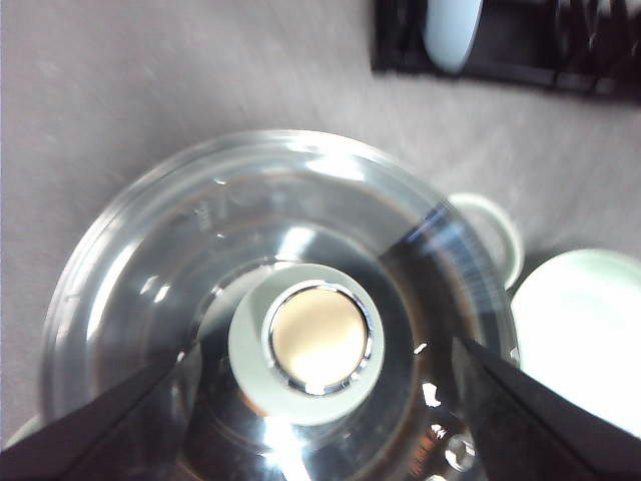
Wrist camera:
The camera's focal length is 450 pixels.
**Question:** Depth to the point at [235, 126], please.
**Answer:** 41.9 centimeters

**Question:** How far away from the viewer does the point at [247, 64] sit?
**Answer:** 44.1 centimeters

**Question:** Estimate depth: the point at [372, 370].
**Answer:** 20.7 centimeters

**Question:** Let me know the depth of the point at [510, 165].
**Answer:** 46.3 centimeters

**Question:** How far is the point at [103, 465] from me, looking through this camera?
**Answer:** 7.9 centimeters

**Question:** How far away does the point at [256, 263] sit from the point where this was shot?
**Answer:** 33.9 centimeters

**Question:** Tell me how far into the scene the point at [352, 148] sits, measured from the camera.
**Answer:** 27.1 centimeters

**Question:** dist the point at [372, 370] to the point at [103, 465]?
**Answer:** 14.2 centimeters

